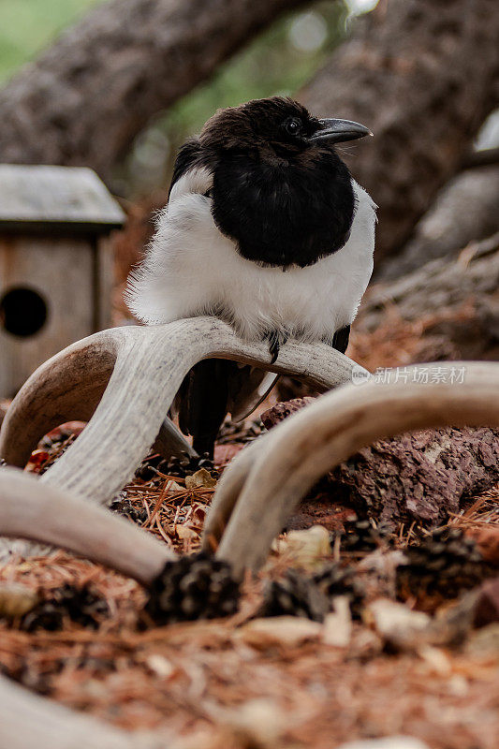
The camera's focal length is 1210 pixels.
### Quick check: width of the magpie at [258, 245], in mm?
127 mm

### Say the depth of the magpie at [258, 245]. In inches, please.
26.9 in

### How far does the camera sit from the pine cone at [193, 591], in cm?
49.2 cm

